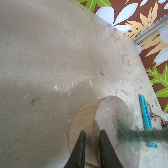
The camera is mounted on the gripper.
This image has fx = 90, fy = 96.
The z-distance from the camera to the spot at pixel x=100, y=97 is 19.2 cm.
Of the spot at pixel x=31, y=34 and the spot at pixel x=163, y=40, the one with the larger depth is the spot at pixel x=163, y=40.
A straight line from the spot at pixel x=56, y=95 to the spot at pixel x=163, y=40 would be 59.5 cm long.
